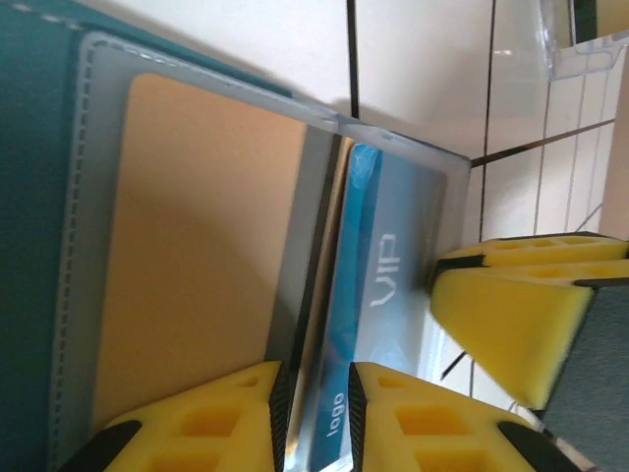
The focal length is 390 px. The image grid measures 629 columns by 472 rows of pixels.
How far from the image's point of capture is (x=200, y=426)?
2.75 inches

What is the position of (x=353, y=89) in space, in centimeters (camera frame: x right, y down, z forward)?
(1.1, -4.1, 10.8)

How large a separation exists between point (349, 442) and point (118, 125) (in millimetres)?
97

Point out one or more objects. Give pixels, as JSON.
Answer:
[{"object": "clear tray", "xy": [582, 41]}]

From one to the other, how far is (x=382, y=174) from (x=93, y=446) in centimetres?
8.1

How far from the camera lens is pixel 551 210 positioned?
29.7 cm

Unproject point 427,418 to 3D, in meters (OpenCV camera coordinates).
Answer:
(0.021, 0.033, 0.070)

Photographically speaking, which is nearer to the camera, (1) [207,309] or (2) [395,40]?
(1) [207,309]

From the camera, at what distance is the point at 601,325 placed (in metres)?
0.09

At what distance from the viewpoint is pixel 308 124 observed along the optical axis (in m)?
0.08

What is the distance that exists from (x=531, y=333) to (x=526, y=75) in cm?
17.1

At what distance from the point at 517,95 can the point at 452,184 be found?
10.3 cm

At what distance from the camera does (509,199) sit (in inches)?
8.64

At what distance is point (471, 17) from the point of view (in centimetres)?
15.2

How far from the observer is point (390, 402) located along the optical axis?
0.227ft

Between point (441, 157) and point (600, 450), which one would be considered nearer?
point (600, 450)

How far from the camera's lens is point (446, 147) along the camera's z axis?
0.504ft

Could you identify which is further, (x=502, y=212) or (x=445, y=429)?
(x=502, y=212)
